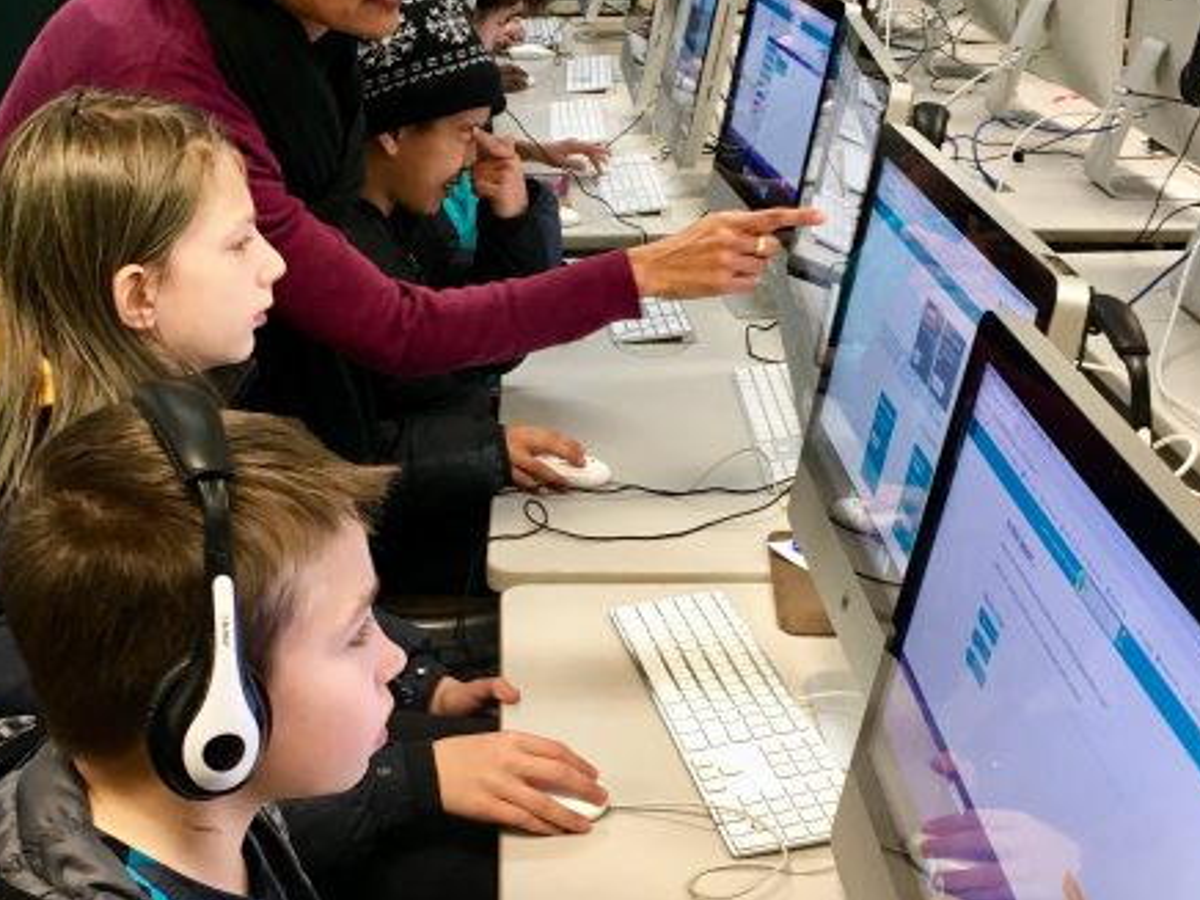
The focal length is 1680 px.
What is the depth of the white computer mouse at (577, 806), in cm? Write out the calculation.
Edge pixels: (554, 801), (604, 814)
Physical span ~ 4.1 cm
Span in the image = sqrt((604 - 554)**2 + (814 - 801)**2) = 52 px
Depth = focal length * physical span / span in the image = 1680 * 4.1 / 52 = 132.5 cm
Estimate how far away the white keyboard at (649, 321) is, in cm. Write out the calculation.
Edge pixels: (609, 327), (690, 321)
Physical span ~ 12.0 cm
Span in the image = sqrt((690 - 609)**2 + (327 - 321)**2) = 81 px
Depth = focal length * physical span / span in the image = 1680 * 12.0 / 81 = 248.9 cm
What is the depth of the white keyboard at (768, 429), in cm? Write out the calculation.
Edge pixels: (756, 362), (784, 482)
Physical span ~ 15.6 cm
Span in the image = sqrt((784 - 756)**2 + (482 - 362)**2) = 123 px
Depth = focal length * physical span / span in the image = 1680 * 15.6 / 123 = 213.1 cm
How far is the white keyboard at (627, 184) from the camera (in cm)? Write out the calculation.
Edge pixels: (594, 191), (669, 191)
Physical span ~ 14.6 cm
Span in the image = 669 - 594 = 75 px
Depth = focal length * physical span / span in the image = 1680 * 14.6 / 75 = 327.0 cm
